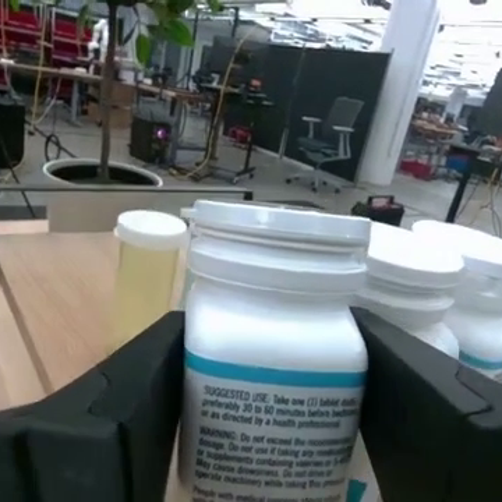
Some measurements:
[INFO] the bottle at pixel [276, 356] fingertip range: 1 inch.
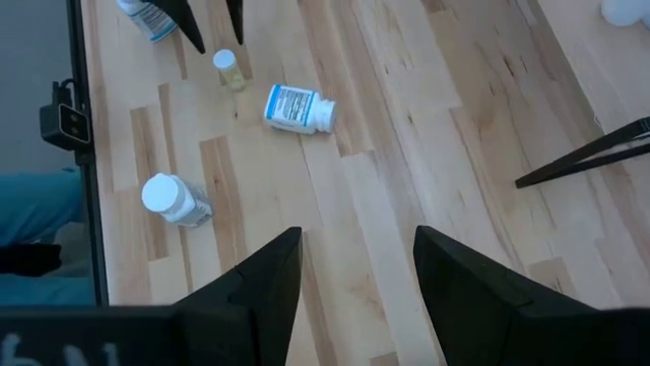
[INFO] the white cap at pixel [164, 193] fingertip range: 12 inches.
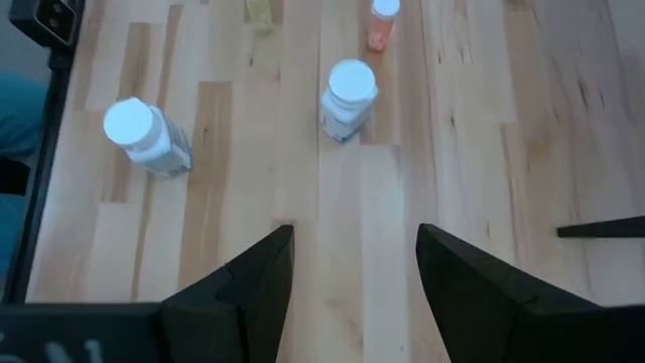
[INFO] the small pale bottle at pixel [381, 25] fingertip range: 11 inches.
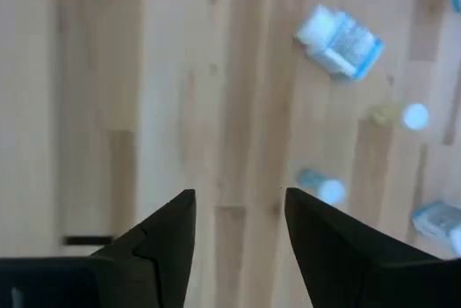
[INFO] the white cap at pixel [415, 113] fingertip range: 11 inches.
